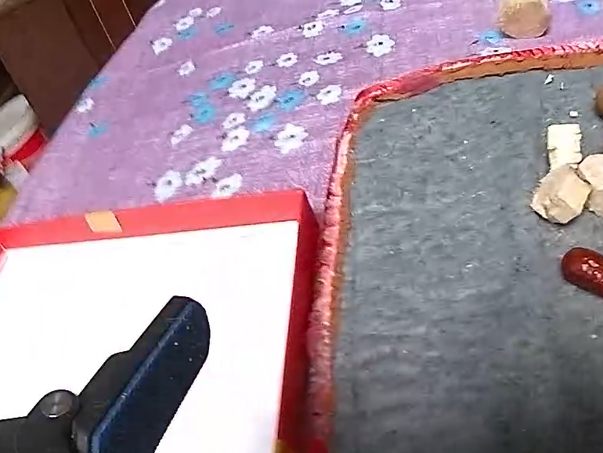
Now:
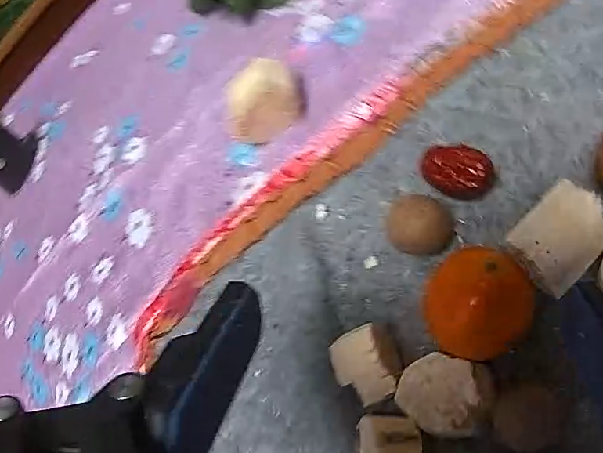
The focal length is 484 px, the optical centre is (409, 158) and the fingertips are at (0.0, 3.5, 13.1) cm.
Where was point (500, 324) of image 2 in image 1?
out of view
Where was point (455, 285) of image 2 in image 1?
out of view
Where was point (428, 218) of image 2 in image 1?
out of view
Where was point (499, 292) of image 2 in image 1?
out of view
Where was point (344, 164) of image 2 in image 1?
[572, 63]
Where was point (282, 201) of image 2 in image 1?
[523, 63]
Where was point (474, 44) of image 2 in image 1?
out of view
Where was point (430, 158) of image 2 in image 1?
out of view
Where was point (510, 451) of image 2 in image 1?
out of view
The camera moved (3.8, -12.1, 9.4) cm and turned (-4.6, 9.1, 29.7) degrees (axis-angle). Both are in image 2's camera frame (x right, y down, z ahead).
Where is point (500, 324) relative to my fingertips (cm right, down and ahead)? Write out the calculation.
Match in image 1: out of view, so can't triangulate
Depth by eye ≈ 13.2 cm
Right of the camera ≈ 2.6 cm
Down from the camera ≈ 4.8 cm
From the fingertips = (right, down, depth) - fingertips = (2.6, 4.8, 13.2) - (0.0, 3.5, 13.1) = (2.6, 1.3, 0.1) cm
Is that point where the fingertips would close? maybe
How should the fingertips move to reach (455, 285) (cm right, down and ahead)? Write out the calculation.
Match in image 1: out of view, so can't triangulate
Depth by eye ≈ 13.7 cm
Right of the camera = (x - centre x) * depth / focal length = (455 - 409) * 13.7 / 484 = 1.3 cm
Down from the camera = (y - centre y) * depth / focal length = (285 - 158) * 13.7 / 484 = 3.6 cm
From the fingertips = (right, down, depth) - fingertips = (1.3, 3.6, 13.7) - (0.0, 3.5, 13.1) = (1.3, 0.1, 0.6) cm
Is that point where the fingertips would close? maybe
